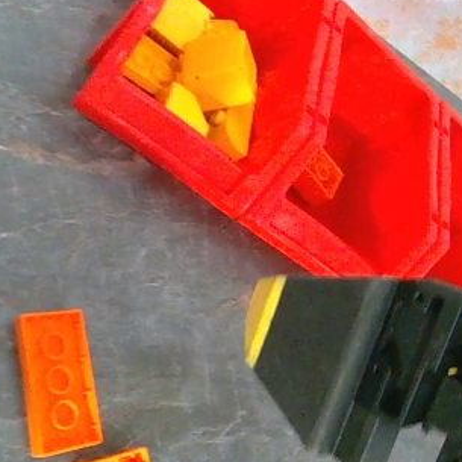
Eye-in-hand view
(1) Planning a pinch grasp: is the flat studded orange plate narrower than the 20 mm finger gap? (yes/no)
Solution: No
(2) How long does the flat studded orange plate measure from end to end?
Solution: 64 mm
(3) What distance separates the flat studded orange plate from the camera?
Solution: 279 mm
